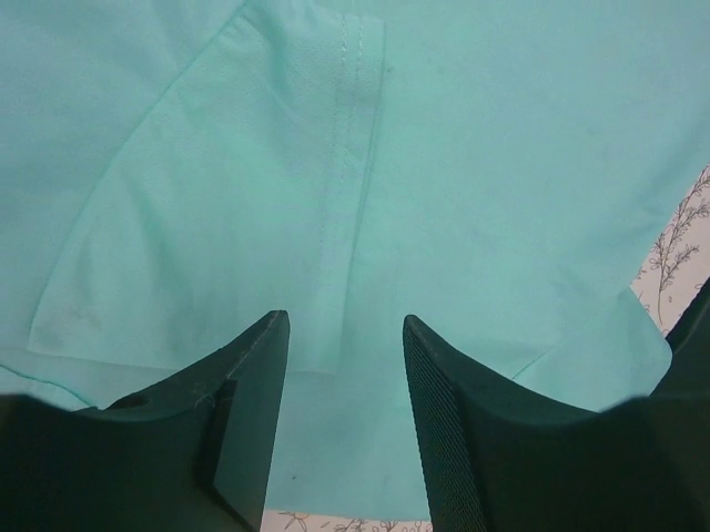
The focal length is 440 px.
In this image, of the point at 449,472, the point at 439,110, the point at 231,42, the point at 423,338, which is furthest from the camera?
the point at 439,110

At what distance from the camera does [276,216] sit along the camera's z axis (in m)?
0.203

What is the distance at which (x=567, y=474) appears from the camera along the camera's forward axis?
0.044 m

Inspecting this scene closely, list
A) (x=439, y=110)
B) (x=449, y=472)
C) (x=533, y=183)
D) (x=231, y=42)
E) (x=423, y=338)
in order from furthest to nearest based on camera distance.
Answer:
(x=533, y=183) → (x=439, y=110) → (x=231, y=42) → (x=423, y=338) → (x=449, y=472)

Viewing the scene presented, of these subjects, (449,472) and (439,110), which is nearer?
(449,472)

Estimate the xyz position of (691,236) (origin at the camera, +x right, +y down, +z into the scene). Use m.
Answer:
(0.208, -0.020, 0.259)

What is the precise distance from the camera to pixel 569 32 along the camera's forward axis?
0.694 feet

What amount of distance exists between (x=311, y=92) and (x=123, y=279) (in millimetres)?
119

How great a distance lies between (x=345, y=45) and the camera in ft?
0.627

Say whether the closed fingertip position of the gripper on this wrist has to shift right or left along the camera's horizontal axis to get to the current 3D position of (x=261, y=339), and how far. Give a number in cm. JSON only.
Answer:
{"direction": "left", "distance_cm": 2.1}

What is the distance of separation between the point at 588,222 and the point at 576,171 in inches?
1.19

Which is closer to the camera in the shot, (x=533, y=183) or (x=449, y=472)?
(x=449, y=472)

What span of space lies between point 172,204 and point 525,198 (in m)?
0.175

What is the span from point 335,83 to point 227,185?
0.066 m

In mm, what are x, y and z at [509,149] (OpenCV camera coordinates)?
(83, -61, 220)

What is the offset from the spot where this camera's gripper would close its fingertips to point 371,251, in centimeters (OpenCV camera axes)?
(1.4, -2.7, 6.8)

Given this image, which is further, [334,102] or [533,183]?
[533,183]

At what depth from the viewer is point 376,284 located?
0.729ft

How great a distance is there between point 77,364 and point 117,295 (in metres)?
0.038

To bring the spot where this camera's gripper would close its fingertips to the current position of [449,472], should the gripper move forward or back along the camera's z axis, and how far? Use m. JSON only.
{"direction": "back", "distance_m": 0.069}

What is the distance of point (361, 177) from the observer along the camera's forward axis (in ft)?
0.679

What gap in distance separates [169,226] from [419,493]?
210 millimetres

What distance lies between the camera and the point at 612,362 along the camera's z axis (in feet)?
0.886

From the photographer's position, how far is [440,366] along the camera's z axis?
0.095m

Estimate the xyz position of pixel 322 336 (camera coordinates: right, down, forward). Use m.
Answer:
(-0.012, 0.034, 0.223)

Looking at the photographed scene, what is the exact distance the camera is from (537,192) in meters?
0.229

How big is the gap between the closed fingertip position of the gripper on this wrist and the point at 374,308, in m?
0.078
